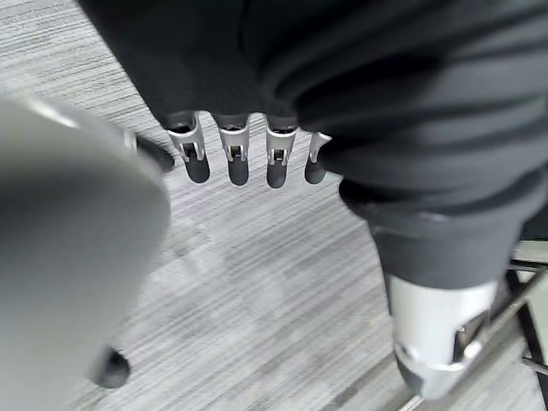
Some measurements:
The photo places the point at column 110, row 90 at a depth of 62.3 cm.
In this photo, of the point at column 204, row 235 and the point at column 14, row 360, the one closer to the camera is the point at column 14, row 360.
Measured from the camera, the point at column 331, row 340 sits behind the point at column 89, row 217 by 54.7 cm.
